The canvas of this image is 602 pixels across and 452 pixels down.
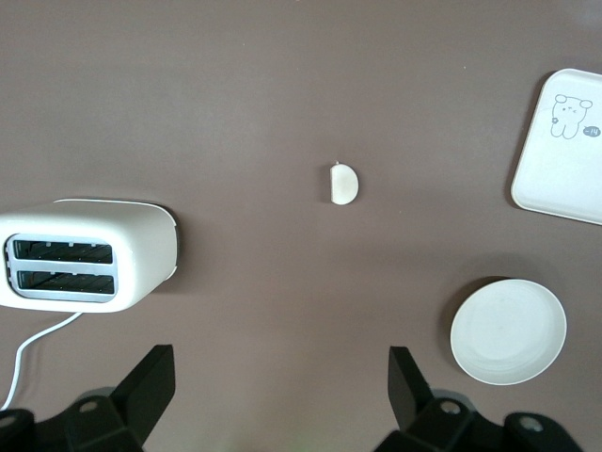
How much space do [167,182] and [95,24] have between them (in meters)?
0.261

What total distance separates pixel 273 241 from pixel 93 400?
1.681 feet

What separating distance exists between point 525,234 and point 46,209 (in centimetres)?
75.0

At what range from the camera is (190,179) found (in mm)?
603

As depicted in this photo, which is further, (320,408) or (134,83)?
(320,408)

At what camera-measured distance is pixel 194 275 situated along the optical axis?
0.635m

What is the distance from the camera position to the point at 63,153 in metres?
0.597

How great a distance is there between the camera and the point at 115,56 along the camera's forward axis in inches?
22.33

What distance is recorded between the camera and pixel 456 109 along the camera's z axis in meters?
0.577

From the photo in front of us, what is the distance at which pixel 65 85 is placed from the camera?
576mm

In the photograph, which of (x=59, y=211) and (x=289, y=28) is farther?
(x=289, y=28)

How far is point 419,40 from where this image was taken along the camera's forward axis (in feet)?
1.830

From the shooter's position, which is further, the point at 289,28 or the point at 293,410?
the point at 293,410

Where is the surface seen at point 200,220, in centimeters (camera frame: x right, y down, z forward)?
(-17.4, -1.6, 61.6)

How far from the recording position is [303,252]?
62.5cm

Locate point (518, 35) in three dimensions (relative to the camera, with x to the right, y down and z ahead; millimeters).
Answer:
(330, -299, 555)

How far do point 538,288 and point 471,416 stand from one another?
2.051 feet
